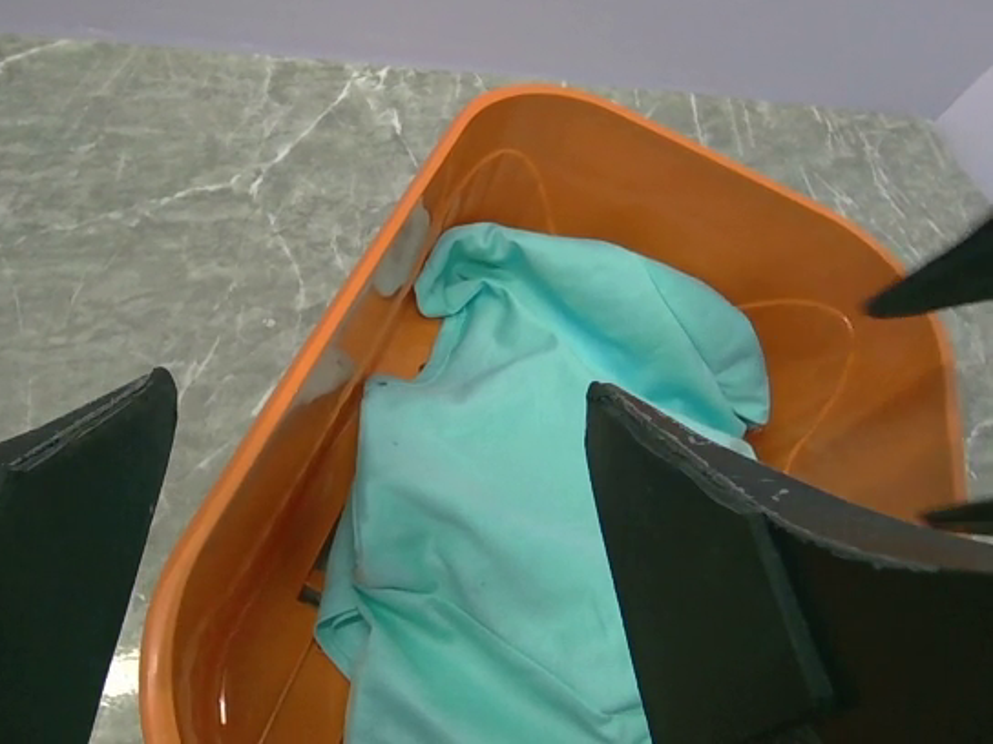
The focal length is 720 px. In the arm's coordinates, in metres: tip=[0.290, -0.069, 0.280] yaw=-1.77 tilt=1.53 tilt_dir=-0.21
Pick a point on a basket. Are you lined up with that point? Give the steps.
Basket: at (254, 471)
Where the gripper would land, going straight down: (271, 645)
Offset right in the image ≈ -0.022 m
Offset up in the image ≈ 0.027 m
Image right, in the arm's axes = (cos(yaw), sin(yaw)) = (cos(-1.77), sin(-1.77)) = (-0.198, -0.980)
Image up, in the arm's axes = (-sin(yaw), cos(yaw)) = (0.980, -0.198)
Move = offset right × image right + offset up × image up = -0.022 × (-0.198, -0.980) + 0.027 × (0.980, -0.198) = (0.031, 0.016) m
Target = tip + move = (0.290, -0.069) + (0.031, 0.016) = (0.321, -0.053) m
Distance to move = √(0.031² + 0.016²) = 0.035 m
Lined up (within 0.02 m)? 0.035 ≥ 0.02, so no
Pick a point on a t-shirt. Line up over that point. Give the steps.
T-shirt: at (519, 489)
Where the gripper would land, going straight down: (271, 645)
Offset right in the image ≈ 0.109 m
Offset up in the image ≈ 0.069 m
Image right, in the arm's axes = (cos(yaw), sin(yaw)) = (cos(-1.77), sin(-1.77)) = (-0.198, -0.980)
Image up, in the arm's axes = (-sin(yaw), cos(yaw)) = (0.980, -0.198)
Move = offset right × image right + offset up × image up = 0.109 × (-0.198, -0.980) + 0.069 × (0.980, -0.198) = (0.046, -0.120) m
Target = tip + move = (0.290, -0.069) + (0.046, -0.120) = (0.336, -0.189) m
Distance to move = √(0.046² + (-0.120)²) = 0.129 m
Lined up to begin with (within 0.02 m)? 0.129 ≥ 0.02, so no
